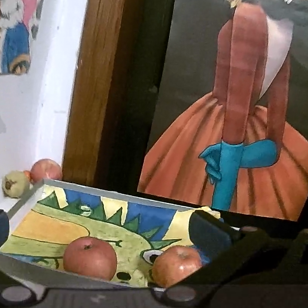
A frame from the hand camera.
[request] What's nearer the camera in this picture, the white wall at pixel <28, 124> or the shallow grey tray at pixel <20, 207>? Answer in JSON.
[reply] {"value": "shallow grey tray"}
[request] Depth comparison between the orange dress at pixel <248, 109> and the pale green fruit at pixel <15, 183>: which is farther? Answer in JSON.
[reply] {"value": "orange dress"}
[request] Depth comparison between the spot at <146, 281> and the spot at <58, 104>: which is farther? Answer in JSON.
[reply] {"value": "spot at <58, 104>"}
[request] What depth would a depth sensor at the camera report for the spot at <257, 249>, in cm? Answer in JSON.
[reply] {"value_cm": 8.6}
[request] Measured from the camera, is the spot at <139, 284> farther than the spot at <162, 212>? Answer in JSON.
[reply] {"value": false}
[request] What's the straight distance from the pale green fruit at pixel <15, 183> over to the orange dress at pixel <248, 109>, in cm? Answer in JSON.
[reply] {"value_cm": 66.5}
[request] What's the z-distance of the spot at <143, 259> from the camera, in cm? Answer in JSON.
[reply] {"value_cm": 41.6}
